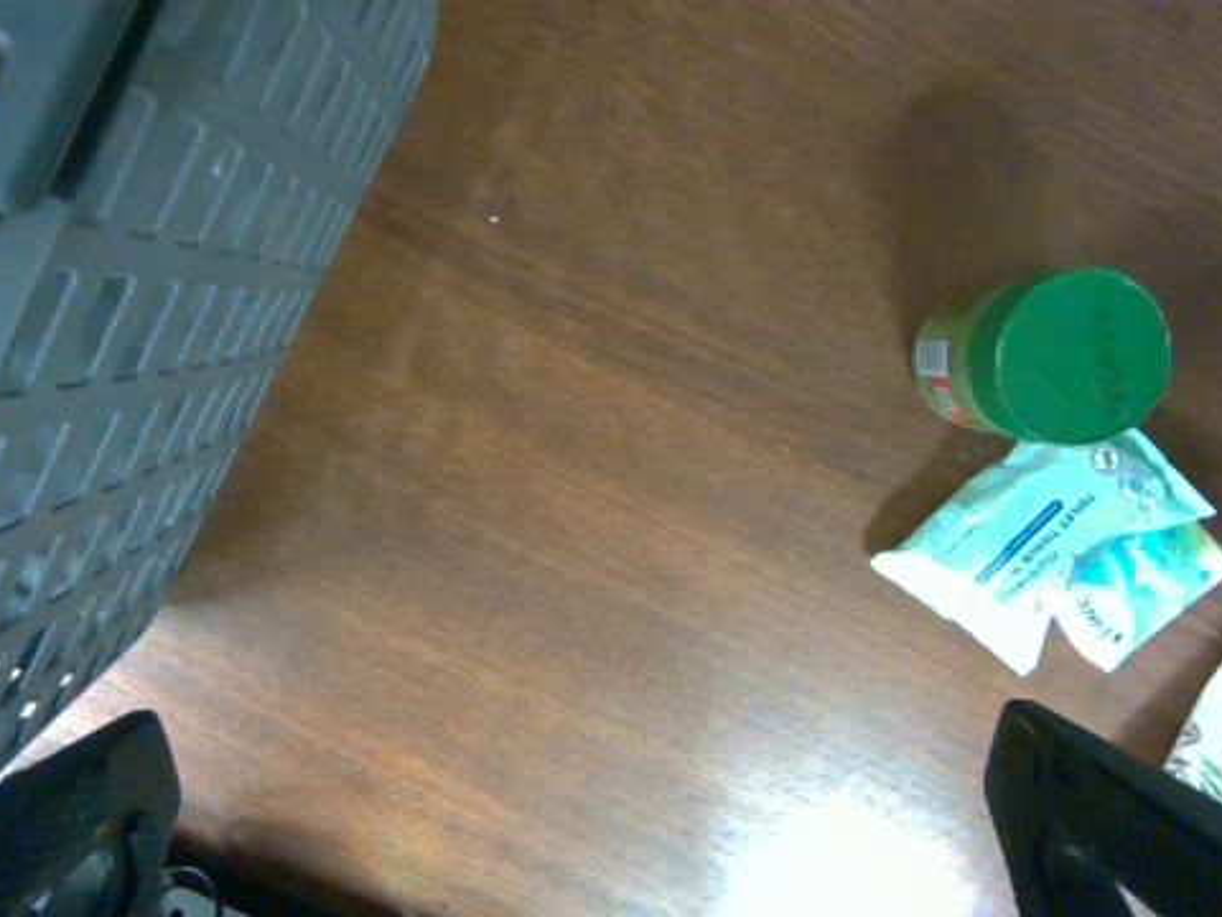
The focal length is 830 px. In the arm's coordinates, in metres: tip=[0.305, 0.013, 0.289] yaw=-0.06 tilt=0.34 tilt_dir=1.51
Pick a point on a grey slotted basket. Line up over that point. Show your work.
Grey slotted basket: at (90, 334)
Going straight down, the gripper lands at: (585, 461)
Offset right in the image ≈ -0.109 m
Offset up in the image ≈ 0.050 m
Image right, in the arm's axes = (cos(yaw), sin(yaw)) = (cos(-0.06), sin(-0.06)) = (0.998, -0.060)
Image up, in the arm's axes = (-sin(yaw), cos(yaw)) = (0.060, 0.998)
Move = offset right · image right + offset up · image up = -0.109 · (0.998, -0.060) + 0.050 · (0.060, 0.998) = (-0.106, 0.056) m
New position = tip + move = (0.305, 0.013) + (-0.106, 0.056) = (0.199, 0.069) m
Length of the move = √((-0.106)² + 0.056²) = 0.120 m
Lined up before moving (within 0.02 m)? 0.120 ≥ 0.02, so no
